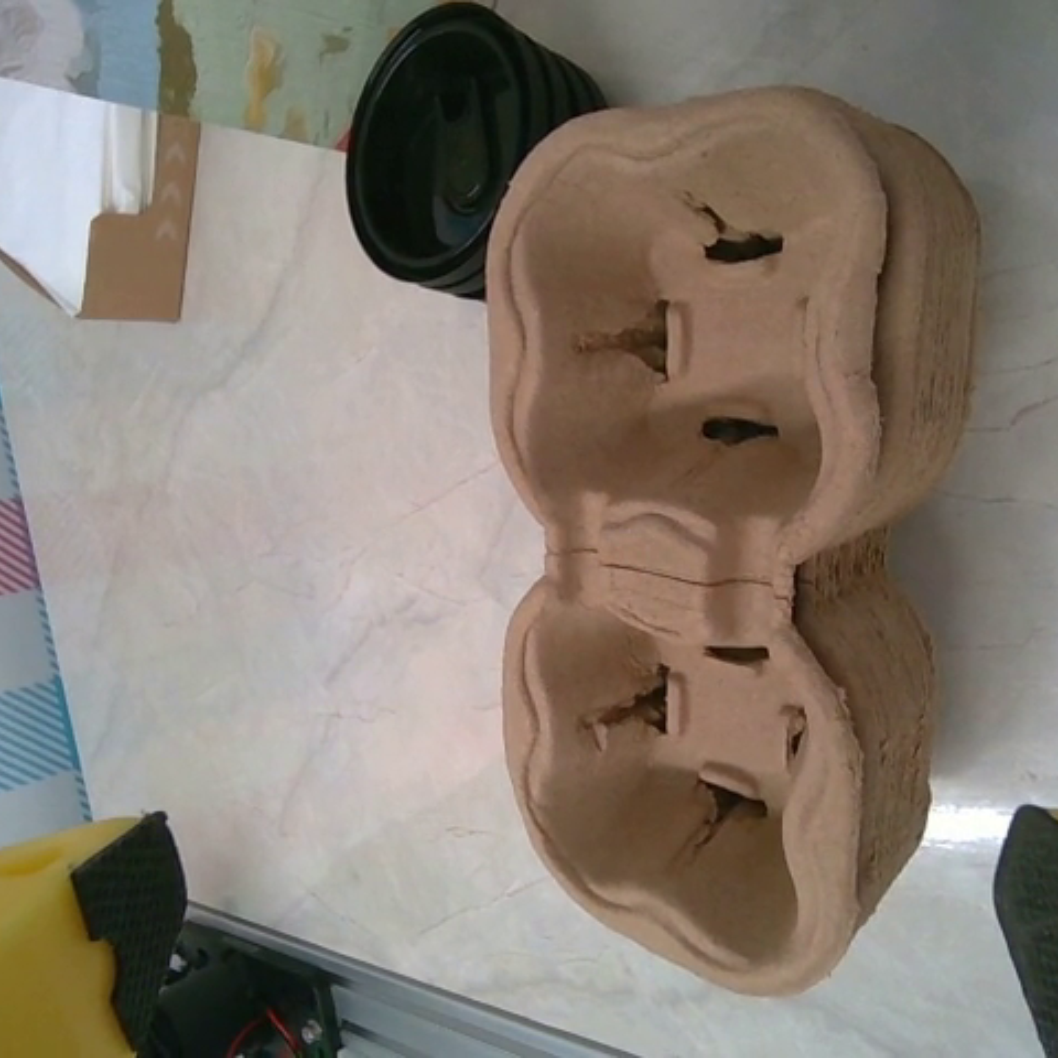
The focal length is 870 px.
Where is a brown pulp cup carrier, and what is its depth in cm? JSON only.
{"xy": [717, 505], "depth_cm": 20.2}
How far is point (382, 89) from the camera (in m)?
0.303
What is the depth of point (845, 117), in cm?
16.4
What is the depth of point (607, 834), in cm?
25.6
